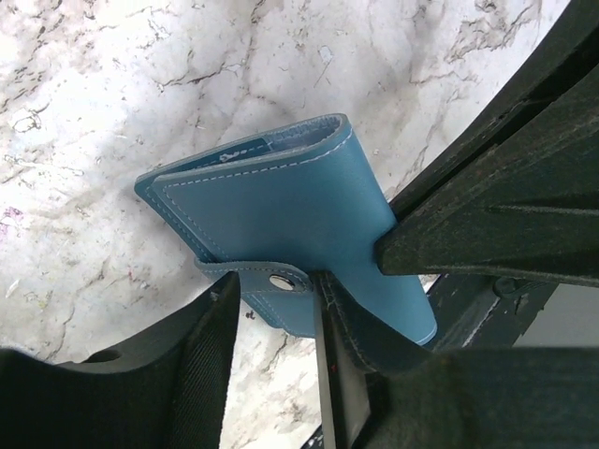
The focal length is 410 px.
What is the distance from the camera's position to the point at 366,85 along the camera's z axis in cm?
21.2

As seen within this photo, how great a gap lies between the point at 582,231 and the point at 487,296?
0.693 feet

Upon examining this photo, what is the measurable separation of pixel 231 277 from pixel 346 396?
7.5 centimetres

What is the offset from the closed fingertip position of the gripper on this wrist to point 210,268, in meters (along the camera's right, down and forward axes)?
(-0.026, -0.003, 0.008)

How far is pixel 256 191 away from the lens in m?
0.117

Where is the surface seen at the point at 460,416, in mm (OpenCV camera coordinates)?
(12, 15, 31)

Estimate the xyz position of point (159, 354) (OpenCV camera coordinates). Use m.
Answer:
(-0.025, 0.023, 0.073)

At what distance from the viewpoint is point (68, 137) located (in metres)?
0.144

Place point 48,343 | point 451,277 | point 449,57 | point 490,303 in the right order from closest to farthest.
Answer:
1. point 48,343
2. point 449,57
3. point 451,277
4. point 490,303

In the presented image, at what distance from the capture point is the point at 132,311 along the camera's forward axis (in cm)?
16.8

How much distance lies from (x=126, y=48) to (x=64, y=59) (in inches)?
0.86

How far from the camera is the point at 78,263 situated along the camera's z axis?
0.153m

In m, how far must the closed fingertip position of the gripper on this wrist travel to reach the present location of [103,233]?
0.070

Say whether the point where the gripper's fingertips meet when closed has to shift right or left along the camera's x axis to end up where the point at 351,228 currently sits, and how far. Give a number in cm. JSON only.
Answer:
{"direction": "right", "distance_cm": 2.4}

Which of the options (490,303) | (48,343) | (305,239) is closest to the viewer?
(305,239)

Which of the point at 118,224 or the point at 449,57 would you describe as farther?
the point at 449,57

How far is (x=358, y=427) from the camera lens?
0.058 meters

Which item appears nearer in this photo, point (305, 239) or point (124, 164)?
point (305, 239)

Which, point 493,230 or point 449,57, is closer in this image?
point 493,230

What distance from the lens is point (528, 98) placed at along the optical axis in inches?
4.14

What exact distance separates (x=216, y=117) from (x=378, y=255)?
94 millimetres

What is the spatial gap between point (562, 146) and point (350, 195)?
0.168 feet

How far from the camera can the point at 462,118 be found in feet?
0.844

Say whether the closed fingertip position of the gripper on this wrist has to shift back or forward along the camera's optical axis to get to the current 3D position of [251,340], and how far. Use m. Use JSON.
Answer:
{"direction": "forward", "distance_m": 0.054}

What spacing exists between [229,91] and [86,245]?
0.085 metres

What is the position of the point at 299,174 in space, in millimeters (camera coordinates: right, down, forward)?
(0, -13, 108)

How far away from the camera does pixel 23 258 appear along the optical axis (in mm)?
143
